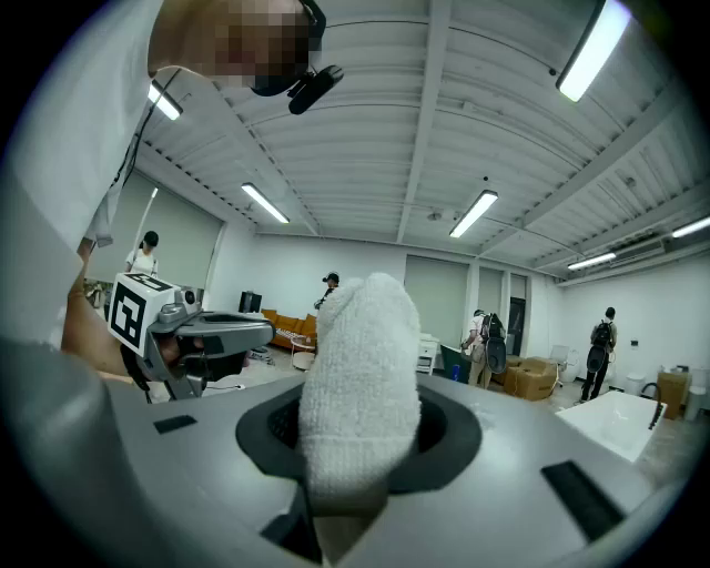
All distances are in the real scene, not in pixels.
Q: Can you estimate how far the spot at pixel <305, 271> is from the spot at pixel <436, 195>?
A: 3.3 metres.
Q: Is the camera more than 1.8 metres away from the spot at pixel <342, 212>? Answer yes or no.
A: Yes.
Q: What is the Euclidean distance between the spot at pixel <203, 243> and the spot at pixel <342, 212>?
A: 3.3 metres.
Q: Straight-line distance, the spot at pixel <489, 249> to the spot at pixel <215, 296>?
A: 6.4 metres.
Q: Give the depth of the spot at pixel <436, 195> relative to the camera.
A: 2.2 metres.
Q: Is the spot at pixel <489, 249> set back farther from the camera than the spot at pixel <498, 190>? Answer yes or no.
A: Yes.
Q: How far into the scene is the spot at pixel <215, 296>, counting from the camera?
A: 3.4 metres.
